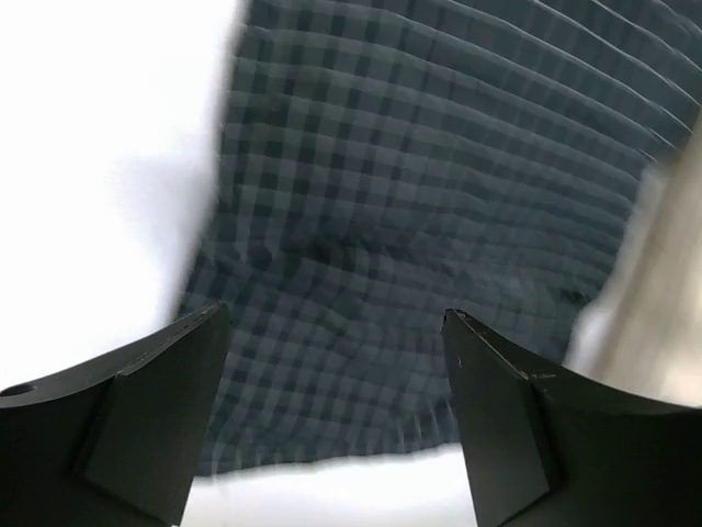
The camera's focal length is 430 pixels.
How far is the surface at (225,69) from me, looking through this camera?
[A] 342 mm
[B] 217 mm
B
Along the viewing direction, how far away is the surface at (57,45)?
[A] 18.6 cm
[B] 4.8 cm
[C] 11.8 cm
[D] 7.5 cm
A
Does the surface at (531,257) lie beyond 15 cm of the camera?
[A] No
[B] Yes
B
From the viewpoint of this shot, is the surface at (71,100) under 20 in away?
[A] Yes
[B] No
A
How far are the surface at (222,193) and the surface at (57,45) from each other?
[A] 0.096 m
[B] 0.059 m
A
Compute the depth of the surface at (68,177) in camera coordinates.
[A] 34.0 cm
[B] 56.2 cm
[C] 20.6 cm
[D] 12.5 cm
C
